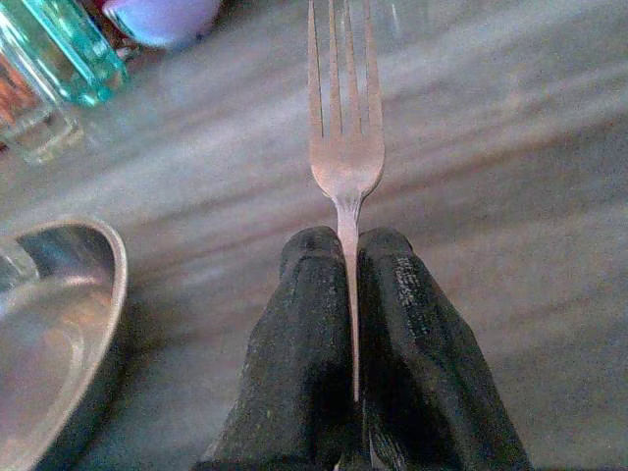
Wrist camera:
Tell me the distance from the viewpoint to pixel (164, 437). Roughly is fine. Say it as you would aloud.

Twelve centimetres

Locate the fork with one point. Don't guess: give "not visible" if it isn't shown.

(345, 147)

